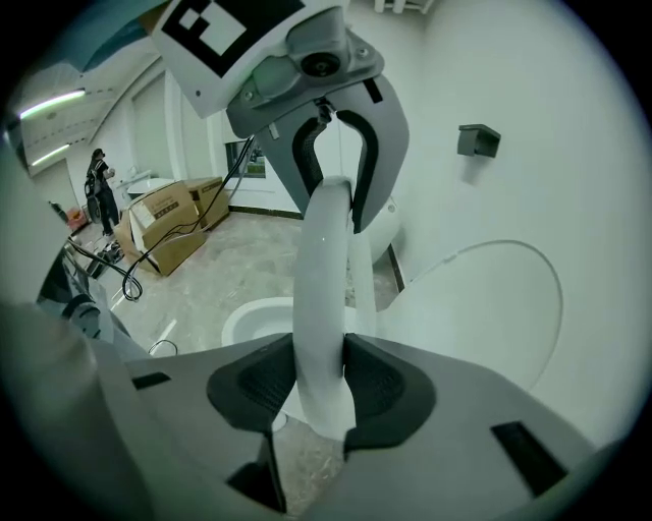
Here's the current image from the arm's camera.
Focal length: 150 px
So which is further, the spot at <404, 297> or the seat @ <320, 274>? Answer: The spot at <404, 297>.
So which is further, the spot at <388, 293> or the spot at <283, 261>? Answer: The spot at <283, 261>.
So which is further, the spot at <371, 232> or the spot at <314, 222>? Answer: The spot at <371, 232>.
